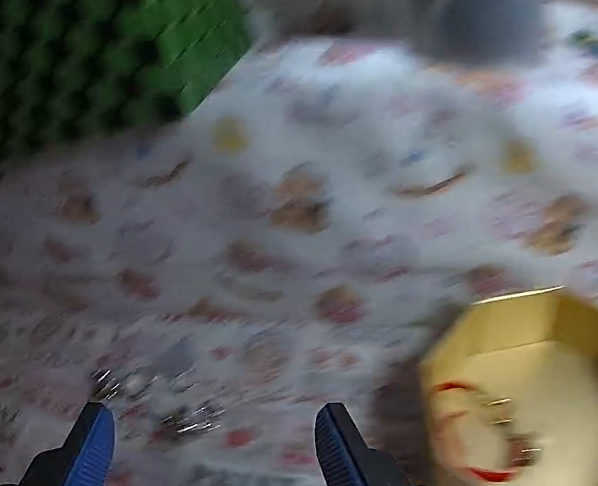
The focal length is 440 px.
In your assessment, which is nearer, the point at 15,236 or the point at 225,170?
the point at 225,170

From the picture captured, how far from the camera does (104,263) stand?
10.38 inches

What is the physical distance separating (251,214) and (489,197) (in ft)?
0.390

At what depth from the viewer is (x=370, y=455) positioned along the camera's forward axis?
8.9cm

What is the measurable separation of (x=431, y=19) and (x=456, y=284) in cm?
13.4

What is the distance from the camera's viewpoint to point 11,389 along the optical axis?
23.4 centimetres

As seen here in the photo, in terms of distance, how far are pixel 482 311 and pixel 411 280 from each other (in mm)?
43

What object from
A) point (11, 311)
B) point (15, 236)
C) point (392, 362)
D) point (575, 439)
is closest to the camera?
point (575, 439)

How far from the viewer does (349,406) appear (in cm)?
21.1

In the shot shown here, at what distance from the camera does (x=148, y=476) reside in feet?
0.609

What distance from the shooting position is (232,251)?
0.241 meters

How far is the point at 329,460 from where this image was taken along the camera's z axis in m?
0.099

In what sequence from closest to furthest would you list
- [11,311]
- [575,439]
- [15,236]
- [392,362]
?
[575,439] → [392,362] → [15,236] → [11,311]

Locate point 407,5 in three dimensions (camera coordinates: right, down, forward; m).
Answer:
(0.055, -0.111, 0.179)

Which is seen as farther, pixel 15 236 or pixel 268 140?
pixel 15 236

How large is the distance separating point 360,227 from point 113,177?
5.25 inches

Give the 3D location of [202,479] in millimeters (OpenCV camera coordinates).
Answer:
(-43, 113, 184)

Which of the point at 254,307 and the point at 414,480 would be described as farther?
the point at 254,307

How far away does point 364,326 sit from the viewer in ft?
0.827

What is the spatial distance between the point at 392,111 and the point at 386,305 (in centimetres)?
11.3

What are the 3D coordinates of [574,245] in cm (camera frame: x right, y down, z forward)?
(14.6, -0.4, 19.7)

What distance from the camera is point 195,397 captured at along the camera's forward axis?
0.225 metres

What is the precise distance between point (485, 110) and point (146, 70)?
0.454ft
